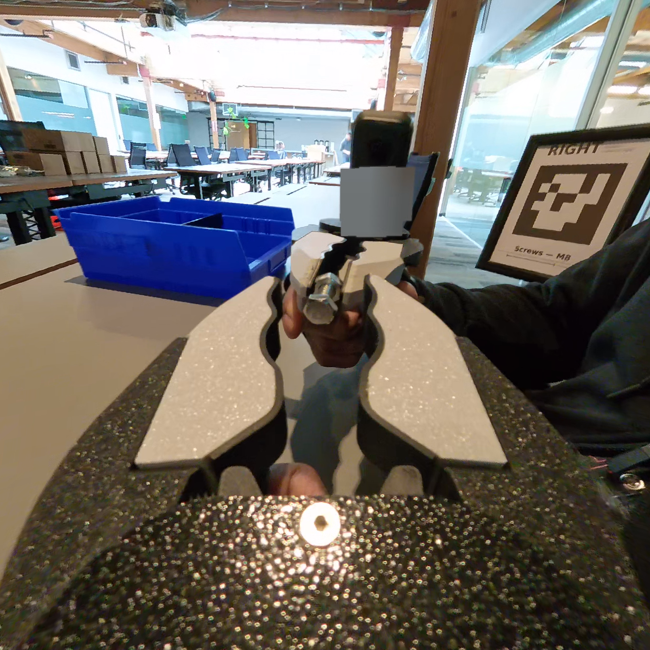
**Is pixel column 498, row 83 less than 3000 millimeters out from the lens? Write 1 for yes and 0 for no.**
0

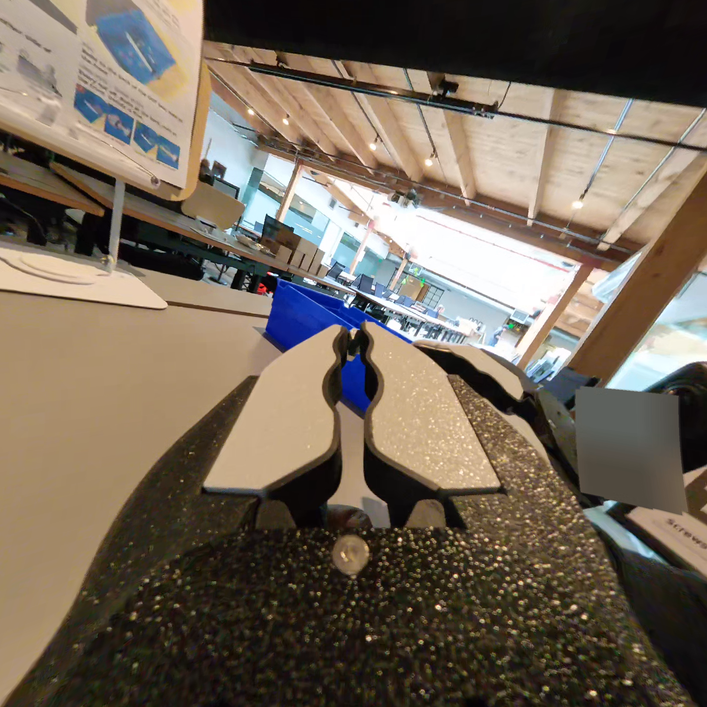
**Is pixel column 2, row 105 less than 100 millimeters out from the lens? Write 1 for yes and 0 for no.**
0

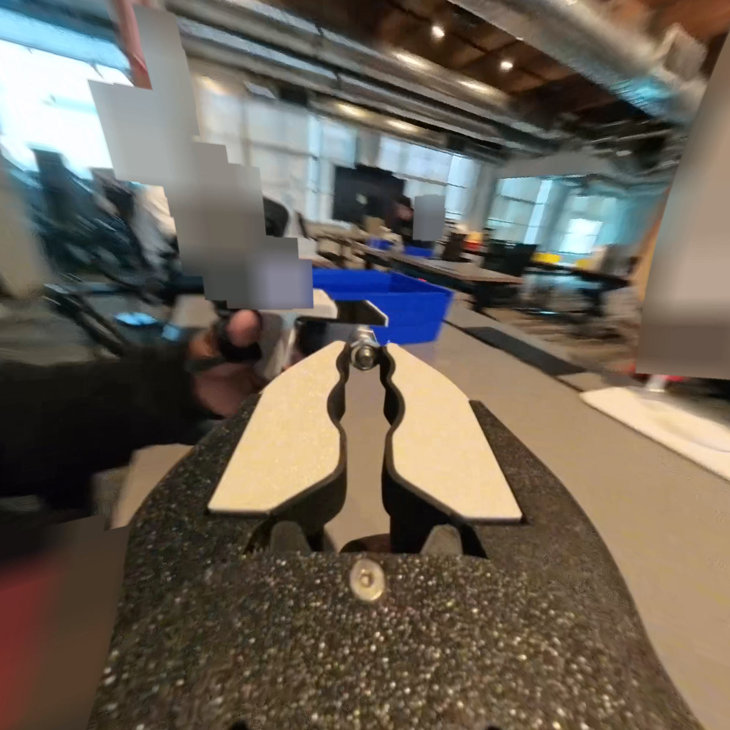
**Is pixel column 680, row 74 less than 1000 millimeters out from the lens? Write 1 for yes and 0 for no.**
0

